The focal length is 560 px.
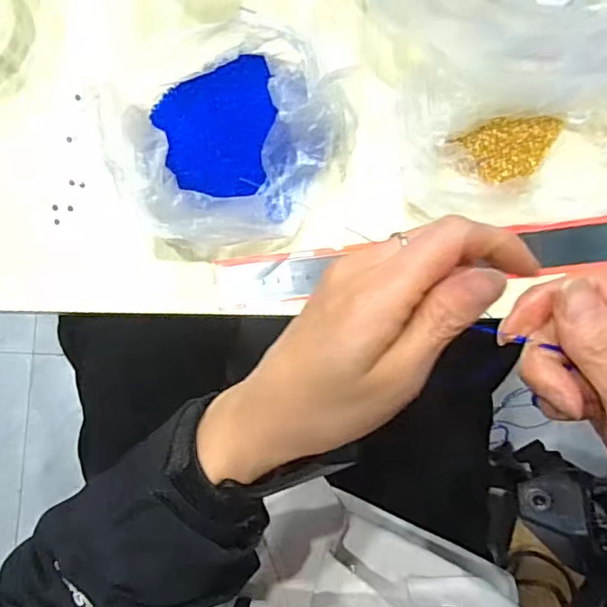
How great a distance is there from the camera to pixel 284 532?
0.412m

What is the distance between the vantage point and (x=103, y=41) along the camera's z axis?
1.335 feet

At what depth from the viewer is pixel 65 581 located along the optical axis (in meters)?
0.264

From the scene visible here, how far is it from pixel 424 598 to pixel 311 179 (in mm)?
277

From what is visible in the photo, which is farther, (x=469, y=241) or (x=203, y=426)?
(x=203, y=426)

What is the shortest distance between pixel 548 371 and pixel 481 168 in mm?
191

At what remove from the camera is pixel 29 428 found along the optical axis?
822 mm

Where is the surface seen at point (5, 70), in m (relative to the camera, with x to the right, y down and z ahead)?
(-0.226, -0.176, 0.399)

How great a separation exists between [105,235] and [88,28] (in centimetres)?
16.1

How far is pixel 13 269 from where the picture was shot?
36.5cm

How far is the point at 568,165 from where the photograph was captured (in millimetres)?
405

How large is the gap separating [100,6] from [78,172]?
132 mm

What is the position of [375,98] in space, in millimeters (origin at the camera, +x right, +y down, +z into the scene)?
(46, -142, 412)

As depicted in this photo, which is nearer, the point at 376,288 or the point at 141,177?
the point at 376,288

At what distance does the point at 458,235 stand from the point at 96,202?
268 mm

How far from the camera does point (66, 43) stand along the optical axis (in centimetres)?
40.5

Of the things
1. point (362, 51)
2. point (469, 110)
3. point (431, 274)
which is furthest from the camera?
point (362, 51)

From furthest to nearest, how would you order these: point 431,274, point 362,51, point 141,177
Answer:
1. point 362,51
2. point 141,177
3. point 431,274

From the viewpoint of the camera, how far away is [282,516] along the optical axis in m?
0.417

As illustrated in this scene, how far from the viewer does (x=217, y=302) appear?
40.1cm

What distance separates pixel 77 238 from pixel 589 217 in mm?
340

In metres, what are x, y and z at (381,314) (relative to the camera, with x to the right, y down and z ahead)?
(0.027, 0.004, 0.215)

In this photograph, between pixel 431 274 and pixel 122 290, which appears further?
pixel 122 290
